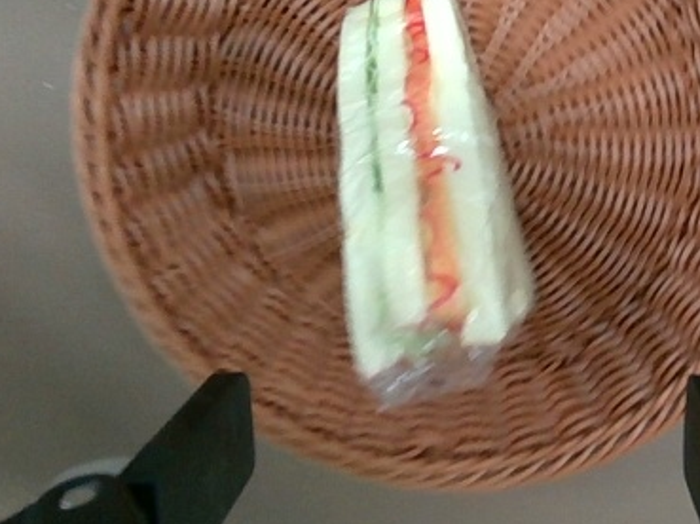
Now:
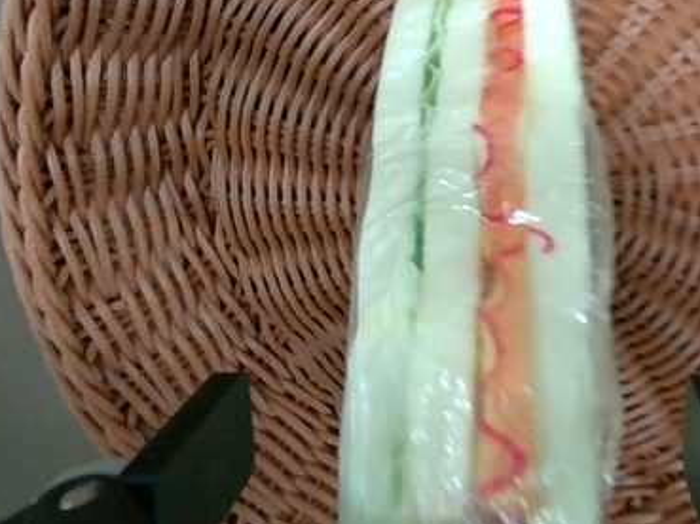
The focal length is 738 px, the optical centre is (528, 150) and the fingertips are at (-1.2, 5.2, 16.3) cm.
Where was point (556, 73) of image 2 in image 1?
[451, 59]
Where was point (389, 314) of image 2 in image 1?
[365, 219]
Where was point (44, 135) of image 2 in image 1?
[112, 156]
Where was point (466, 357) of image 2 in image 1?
[414, 236]
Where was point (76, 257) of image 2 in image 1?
[145, 239]
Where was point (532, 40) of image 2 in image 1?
[432, 40]
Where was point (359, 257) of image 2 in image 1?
[341, 193]
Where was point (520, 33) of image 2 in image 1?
[425, 37]
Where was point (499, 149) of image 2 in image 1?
[420, 112]
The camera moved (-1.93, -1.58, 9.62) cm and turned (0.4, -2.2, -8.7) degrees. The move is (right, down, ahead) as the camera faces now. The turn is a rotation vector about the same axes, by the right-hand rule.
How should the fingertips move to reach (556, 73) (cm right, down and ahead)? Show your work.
Same point in image 1: (451, 59)
Lens distortion: small
Without the rotation = (451, 59) rotated by (-0.4, 2.2, 8.7) degrees = (494, 56)
Disparity in x = 494 − 556 = -62 px
Pixels from centre = 494 − 528 = -34 px
Depth = (focal length × move right − pixels from centre × move ahead) / disparity = (738 × (-1.93) − (-34) × 9.62) / (-62) = (-1424.34 − (-327.08)) / (-62) = -1097.26 / (-62) = 17.7 cm
Right of the camera = (x − centre x) × depth / focal length = (556 − 528) × 17.7 / 738 = 0.7 cm
Down from the camera = (y − centre y) × depth / focal length = (73 − 150) × 17.7 / 738 = -1.8 cm
From the fingertips = (right, down, depth) − fingertips = (0.7, -1.8, 17.7) − (-1.2, 5.2, 16.3) = (1.9, -7.0, 1.4) cm
Between the fingers? no
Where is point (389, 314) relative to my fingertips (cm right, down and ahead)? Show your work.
Same point in image 1: (365, 219)
Lens distortion: small
Without the rotation = (365, 219) rotated by (-0.4, 2.2, 8.7) degrees = (385, 200)
Disparity in y = 200 − 314 = -114 px
Pixels from centre = 200 − 150 = 50 px
Depth = (focal length × move down − pixels from centre × move ahead) / disparity = (738 × (-1.58) − 50 × 9.62) / (-114) = (-1166.04 − 481) / (-114) = -1647.04 / (-114) = 14.4 cm
Right of the camera = (x − centre x) × depth / focal length = (389 − 528) × 14.4 / 738 = -2.7 cm
Down from the camera = (y − centre y) × depth / focal length = (314 − 150) × 14.4 / 738 = 3.2 cm
From the fingertips = (right, down, depth) − fingertips = (-2.7, 3.2, 14.4) − (-1.2, 5.2, 16.3) = (-1.5, -2.0, -1.9) cm
Between the fingers? no
